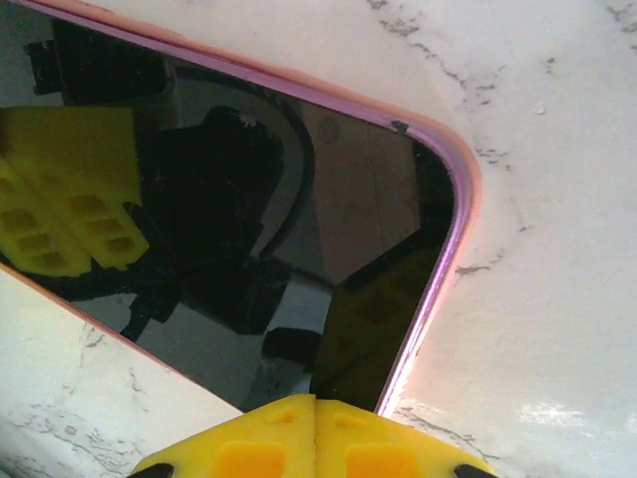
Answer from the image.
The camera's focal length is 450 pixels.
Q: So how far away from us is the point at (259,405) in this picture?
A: 0.10m
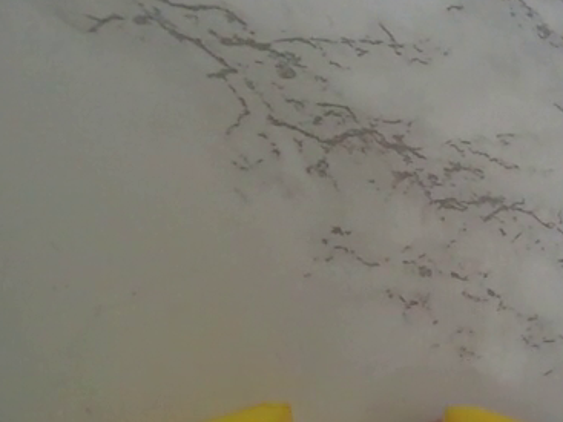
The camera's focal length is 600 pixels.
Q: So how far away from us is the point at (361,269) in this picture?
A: 0.11m
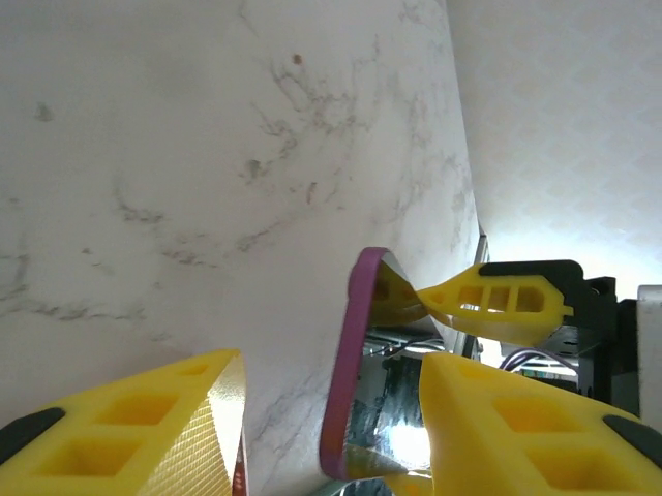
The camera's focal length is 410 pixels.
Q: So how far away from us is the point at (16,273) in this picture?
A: 0.10m
